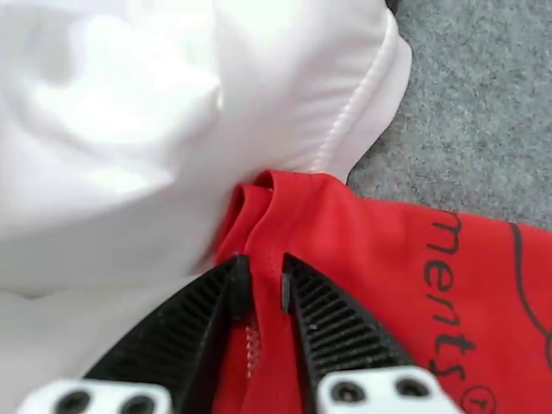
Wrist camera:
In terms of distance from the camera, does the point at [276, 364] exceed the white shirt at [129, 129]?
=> yes
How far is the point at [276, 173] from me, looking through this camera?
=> 12.6 cm
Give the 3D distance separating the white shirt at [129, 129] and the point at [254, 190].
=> 5.6 cm
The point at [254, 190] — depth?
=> 12.3 cm
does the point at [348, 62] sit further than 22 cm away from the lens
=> no
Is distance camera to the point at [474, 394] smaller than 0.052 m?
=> no
